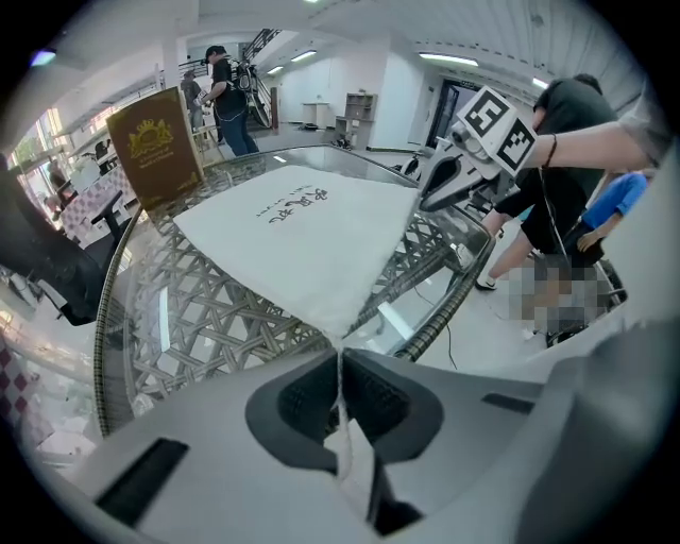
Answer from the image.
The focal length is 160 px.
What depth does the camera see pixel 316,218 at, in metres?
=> Around 0.167 m.
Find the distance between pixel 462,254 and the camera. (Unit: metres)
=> Around 0.206 m.
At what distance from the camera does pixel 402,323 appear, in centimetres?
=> Around 13.3 cm.
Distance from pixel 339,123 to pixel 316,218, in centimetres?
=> Around 465.0 cm.
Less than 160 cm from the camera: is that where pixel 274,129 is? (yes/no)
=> No.
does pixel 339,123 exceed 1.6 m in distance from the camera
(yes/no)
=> Yes.
